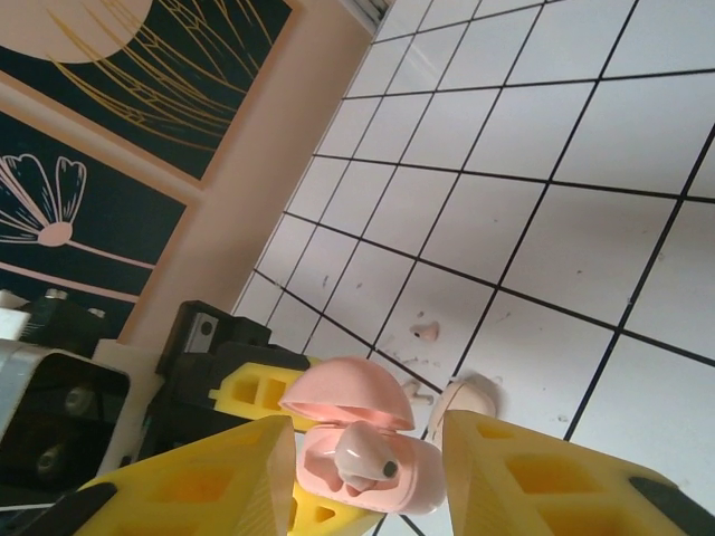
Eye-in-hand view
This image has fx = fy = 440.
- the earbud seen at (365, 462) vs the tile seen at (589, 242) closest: The earbud.
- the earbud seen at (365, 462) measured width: 1.4 cm.
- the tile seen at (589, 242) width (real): 9.3 cm.
